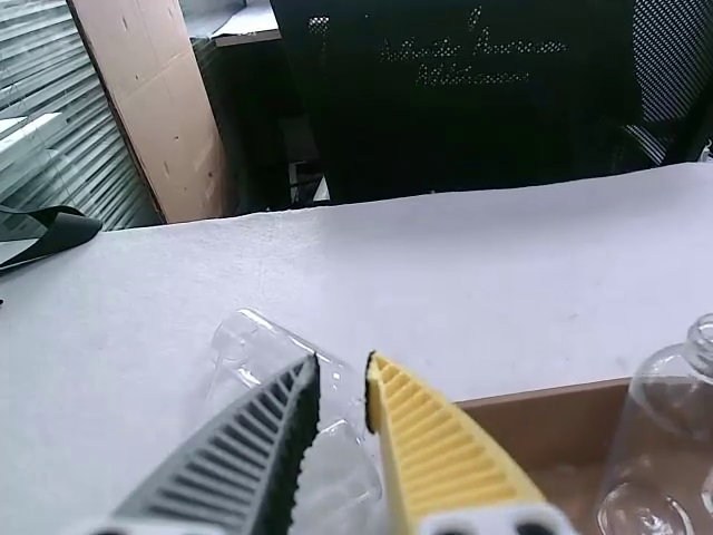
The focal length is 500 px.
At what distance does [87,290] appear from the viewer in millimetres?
401

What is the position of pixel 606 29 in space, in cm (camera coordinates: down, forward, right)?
(-20.9, 44.0, 21.8)

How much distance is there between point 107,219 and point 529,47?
31.09 inches

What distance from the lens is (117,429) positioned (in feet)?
0.94

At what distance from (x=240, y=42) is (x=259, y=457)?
4.392 ft

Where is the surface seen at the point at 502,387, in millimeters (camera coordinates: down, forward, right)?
(65, 277, 80)

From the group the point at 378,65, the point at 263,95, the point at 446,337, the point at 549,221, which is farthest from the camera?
the point at 263,95

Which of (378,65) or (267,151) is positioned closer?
(378,65)

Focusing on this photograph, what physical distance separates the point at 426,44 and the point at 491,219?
17.2 centimetres

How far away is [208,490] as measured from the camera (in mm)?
85

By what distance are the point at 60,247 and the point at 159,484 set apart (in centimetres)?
43.3

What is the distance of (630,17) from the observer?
43.2 centimetres

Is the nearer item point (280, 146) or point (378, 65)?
point (378, 65)

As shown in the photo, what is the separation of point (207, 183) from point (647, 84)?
0.86m

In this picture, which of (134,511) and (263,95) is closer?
(134,511)

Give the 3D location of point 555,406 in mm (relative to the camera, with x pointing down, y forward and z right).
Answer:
(59, 215, 84)

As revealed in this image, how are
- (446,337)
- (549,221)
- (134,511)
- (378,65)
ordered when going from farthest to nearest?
(378,65) → (549,221) → (446,337) → (134,511)

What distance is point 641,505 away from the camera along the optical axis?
0.21 metres

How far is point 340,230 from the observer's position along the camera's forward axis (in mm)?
430

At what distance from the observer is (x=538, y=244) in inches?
14.96

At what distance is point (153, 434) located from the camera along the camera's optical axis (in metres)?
0.28

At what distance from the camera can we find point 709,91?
492mm

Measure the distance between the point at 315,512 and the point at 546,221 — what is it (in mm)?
286
